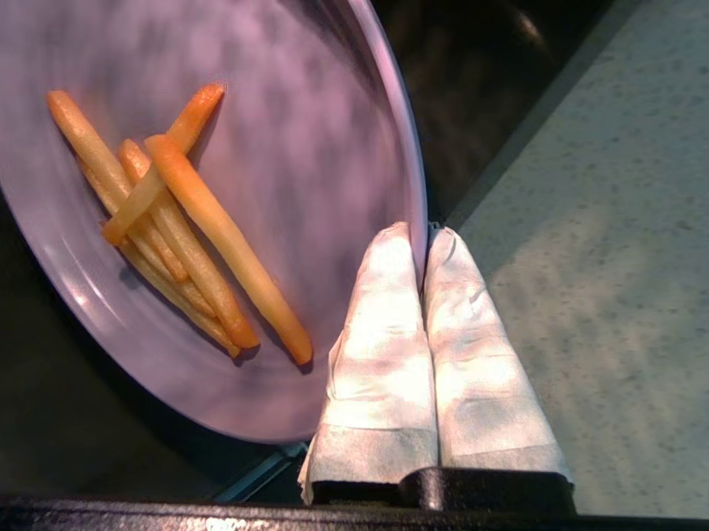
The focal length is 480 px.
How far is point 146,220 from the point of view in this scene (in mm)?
179

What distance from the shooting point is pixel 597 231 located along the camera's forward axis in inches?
7.18

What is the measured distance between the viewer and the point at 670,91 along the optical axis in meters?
0.163

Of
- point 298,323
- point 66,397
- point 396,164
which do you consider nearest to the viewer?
point 396,164

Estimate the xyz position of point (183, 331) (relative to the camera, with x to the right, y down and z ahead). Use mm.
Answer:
(-73, 28, 205)

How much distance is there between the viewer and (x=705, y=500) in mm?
187

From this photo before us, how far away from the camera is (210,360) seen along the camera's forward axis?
0.650 ft

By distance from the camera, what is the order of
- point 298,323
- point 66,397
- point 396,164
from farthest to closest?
point 66,397, point 298,323, point 396,164

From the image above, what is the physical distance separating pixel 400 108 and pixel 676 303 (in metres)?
0.139

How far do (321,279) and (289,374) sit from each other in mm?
42

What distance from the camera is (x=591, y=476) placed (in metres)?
0.211

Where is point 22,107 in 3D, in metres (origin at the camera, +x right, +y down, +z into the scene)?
(-0.130, -0.062, 0.189)

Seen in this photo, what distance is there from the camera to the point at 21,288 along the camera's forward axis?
289 millimetres

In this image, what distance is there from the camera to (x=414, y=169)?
0.107 metres

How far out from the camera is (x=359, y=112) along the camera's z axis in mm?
131

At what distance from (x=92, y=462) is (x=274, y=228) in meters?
0.207

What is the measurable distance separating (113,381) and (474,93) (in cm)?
26.2

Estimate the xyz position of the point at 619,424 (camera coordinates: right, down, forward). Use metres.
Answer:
(0.113, 0.068, 0.198)

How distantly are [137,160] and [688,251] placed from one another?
206mm

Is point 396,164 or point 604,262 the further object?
point 604,262

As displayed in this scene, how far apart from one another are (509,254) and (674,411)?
0.294ft

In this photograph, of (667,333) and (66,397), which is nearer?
(667,333)

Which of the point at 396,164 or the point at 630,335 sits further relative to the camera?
the point at 630,335
